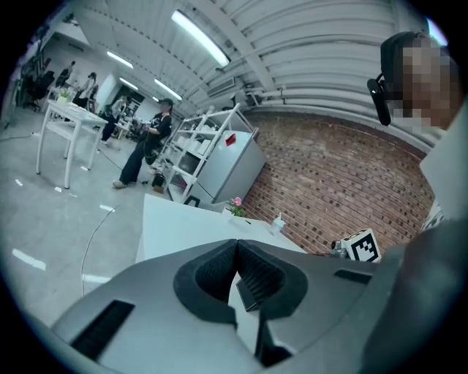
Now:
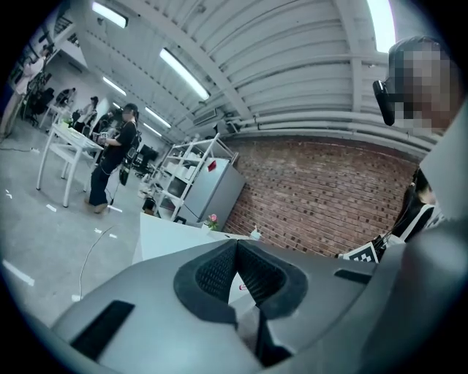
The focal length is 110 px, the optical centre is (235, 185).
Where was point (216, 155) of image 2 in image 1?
[234, 128]
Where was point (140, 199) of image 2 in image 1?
[149, 175]
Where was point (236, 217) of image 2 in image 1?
[253, 199]
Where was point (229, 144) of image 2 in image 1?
[247, 118]
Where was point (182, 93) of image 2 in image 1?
[196, 60]
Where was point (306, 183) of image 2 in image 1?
[335, 171]
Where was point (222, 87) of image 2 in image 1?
[244, 53]
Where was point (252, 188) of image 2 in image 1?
[273, 168]
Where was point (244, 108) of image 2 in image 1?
[268, 79]
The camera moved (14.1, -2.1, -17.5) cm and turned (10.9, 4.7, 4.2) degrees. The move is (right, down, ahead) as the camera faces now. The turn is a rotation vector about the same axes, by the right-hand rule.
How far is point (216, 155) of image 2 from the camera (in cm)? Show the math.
Match in image 1: (234, 128)
Lens distortion: small
Corrected for the turn = (234, 128) rotated by (-10.9, -4.7, -4.2) degrees = (222, 153)
Parallax in x = 222 - 216 = 6 px, too small to triangulate
Depth by eye: about 239.1 cm
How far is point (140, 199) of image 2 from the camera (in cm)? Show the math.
Match in image 1: (149, 175)
Lens distortion: too large to triangulate
Depth by eye: about 224.4 cm
